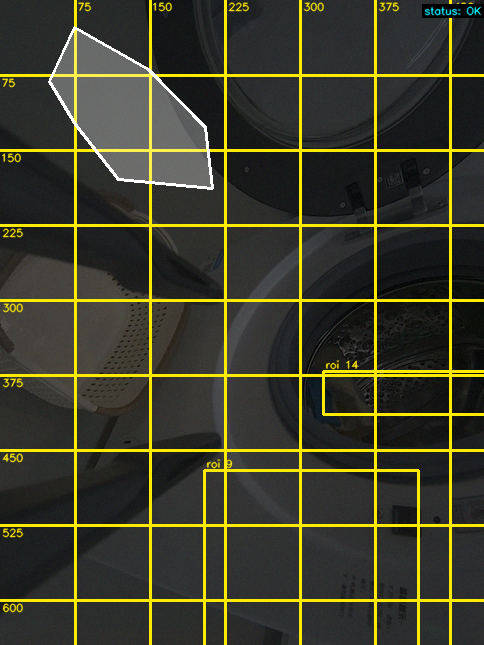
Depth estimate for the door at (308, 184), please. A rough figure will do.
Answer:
Approximately 48 cm.
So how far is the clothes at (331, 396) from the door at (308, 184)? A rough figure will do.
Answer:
roughly 33 cm
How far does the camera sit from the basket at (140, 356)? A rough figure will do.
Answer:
The basket at (140, 356) sits about 51 cm away.
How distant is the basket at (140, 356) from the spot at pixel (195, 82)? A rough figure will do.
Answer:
Looks like 38 cm.
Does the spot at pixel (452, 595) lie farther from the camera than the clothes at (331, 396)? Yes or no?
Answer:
no
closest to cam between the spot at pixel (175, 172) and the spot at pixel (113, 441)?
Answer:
The spot at pixel (113, 441) sits closer.
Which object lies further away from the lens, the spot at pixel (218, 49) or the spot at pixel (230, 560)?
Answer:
That's the spot at pixel (218, 49).
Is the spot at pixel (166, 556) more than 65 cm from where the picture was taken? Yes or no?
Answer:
no
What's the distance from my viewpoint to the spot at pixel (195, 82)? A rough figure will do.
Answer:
The depth is 44 cm.
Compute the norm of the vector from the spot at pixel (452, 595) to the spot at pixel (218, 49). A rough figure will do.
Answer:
56 cm
